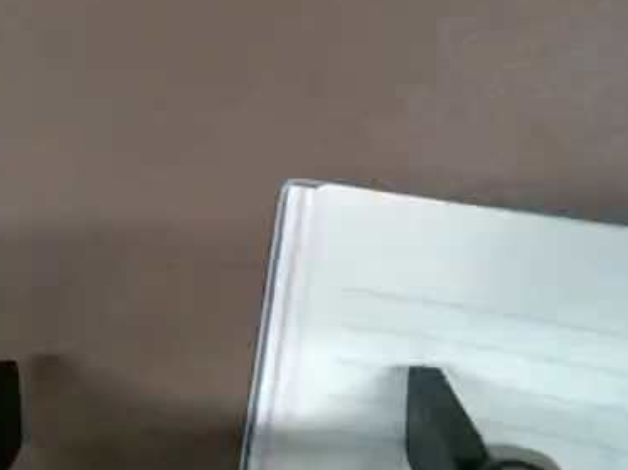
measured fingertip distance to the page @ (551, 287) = 7.9 centimetres
